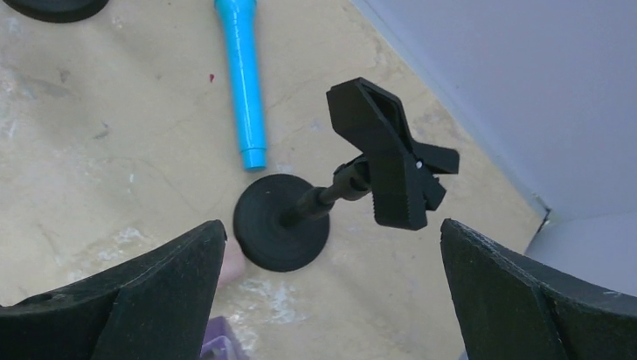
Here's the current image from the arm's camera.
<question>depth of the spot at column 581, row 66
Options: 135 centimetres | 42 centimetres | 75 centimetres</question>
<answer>42 centimetres</answer>
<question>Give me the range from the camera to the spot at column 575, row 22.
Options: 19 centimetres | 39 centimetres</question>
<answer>39 centimetres</answer>
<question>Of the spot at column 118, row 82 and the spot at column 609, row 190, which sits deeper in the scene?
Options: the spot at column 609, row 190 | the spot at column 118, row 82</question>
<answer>the spot at column 609, row 190</answer>
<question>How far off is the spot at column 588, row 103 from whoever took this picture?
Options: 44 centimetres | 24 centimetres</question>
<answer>44 centimetres</answer>
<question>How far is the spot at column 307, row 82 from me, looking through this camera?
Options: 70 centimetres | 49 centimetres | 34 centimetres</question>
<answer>49 centimetres</answer>
